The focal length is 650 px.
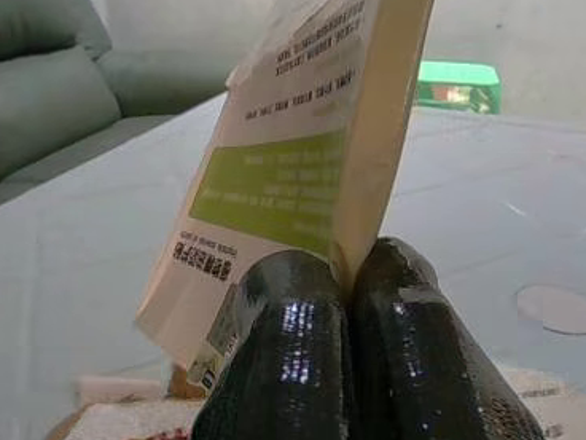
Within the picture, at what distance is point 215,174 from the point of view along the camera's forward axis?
6.96 inches

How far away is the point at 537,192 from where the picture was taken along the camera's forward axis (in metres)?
0.506

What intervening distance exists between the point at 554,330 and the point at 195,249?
22.1cm

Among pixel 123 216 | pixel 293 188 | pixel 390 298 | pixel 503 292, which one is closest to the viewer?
pixel 390 298

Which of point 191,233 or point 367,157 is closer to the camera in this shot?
point 367,157

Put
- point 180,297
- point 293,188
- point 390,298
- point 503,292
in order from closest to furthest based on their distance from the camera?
point 390,298
point 293,188
point 180,297
point 503,292

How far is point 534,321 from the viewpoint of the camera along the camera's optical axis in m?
0.331

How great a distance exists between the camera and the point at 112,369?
0.288 m

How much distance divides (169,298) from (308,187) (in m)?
0.089

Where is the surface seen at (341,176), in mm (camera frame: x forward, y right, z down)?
(94, 7, -6)

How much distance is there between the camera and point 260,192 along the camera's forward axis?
14.4cm

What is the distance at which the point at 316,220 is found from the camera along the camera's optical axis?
0.103 m

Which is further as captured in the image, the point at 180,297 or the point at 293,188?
the point at 180,297

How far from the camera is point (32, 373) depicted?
0.941 ft

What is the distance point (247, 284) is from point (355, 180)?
0.021 metres

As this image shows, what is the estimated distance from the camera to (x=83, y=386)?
271 millimetres

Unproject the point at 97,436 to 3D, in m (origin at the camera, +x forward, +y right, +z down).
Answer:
(0.224, -0.068, 0.075)

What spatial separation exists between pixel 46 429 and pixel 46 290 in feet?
0.395

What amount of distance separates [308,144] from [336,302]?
0.047 meters

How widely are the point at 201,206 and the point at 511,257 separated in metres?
0.276

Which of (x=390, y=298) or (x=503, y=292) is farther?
(x=503, y=292)

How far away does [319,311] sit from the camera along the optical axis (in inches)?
2.88

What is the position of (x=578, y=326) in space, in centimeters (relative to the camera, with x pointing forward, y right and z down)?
(32.7, 14.5, 5.4)
